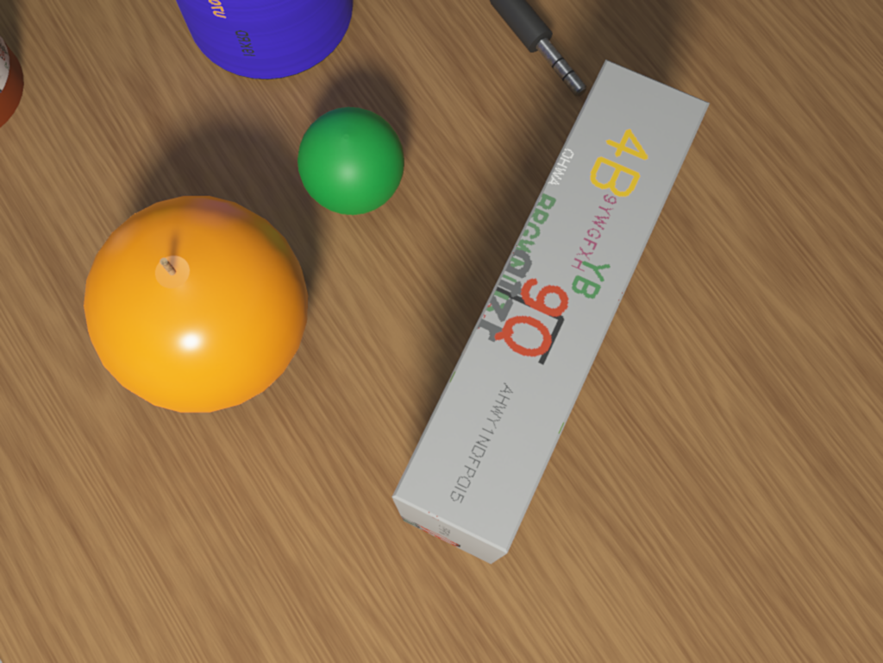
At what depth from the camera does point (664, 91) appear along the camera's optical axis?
0.313 metres

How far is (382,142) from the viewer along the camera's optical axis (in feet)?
1.205

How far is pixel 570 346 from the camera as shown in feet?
0.949

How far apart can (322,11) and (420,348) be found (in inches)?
5.59

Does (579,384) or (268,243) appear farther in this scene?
(268,243)

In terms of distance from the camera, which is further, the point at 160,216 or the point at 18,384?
the point at 18,384

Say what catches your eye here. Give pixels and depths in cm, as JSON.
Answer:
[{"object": "box", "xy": [547, 314], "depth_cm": 29.2}]

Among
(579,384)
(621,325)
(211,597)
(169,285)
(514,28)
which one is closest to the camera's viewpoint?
(579,384)

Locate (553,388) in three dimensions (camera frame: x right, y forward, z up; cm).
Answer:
(3.4, 28.6, -1.7)

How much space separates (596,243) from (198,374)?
0.139 meters

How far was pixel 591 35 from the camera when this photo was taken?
0.423 m

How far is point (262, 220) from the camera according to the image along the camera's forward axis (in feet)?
1.129

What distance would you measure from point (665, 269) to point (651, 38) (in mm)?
109

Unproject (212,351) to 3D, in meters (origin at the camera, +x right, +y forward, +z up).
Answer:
(-0.077, 0.318, -0.007)

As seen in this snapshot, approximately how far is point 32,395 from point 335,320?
124mm

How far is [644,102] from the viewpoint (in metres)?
0.311

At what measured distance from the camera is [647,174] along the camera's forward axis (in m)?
0.304

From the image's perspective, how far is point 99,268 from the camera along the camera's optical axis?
0.326 m
